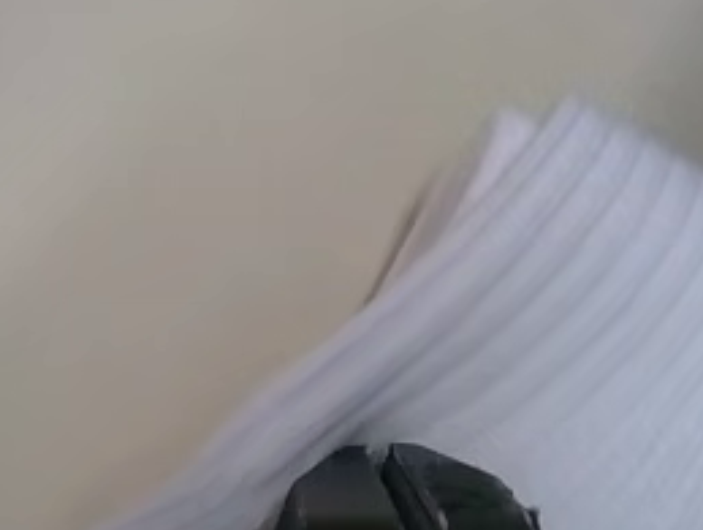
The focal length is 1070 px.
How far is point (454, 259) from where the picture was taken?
10.9 cm

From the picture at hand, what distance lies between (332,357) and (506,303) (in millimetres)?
19

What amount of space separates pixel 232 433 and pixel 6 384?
0.03 metres

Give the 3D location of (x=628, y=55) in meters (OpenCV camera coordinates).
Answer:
(0.039, -0.029, 0.157)

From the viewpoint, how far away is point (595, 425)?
0.10 metres

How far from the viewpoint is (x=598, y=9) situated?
161 mm

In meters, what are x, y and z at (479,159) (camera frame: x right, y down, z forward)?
(0.014, -0.011, 0.121)

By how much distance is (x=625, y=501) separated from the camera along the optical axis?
10.0cm

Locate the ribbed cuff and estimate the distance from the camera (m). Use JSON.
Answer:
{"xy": [612, 349], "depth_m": 0.108}

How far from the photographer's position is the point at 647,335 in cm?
11.0

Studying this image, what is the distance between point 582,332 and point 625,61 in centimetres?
6.2

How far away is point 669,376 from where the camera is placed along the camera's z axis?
108 mm

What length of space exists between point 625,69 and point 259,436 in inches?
3.47

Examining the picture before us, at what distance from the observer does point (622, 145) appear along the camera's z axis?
124mm

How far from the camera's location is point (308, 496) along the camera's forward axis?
7.9 centimetres
